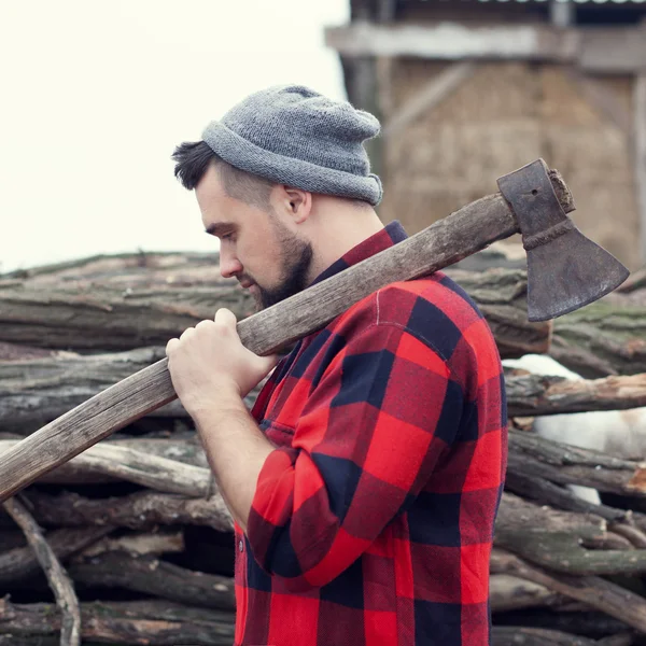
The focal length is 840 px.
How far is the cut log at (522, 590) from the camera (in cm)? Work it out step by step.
Edge pixels: (489, 603), (563, 598)
True span ≈ 30.6 cm
Span in pixels = √((563 - 489)² + (603 - 598)²) = 74 px
Distance from the camera = focal length · true span / span in pixels = 840 · 30.6 / 74 = 347.4 cm
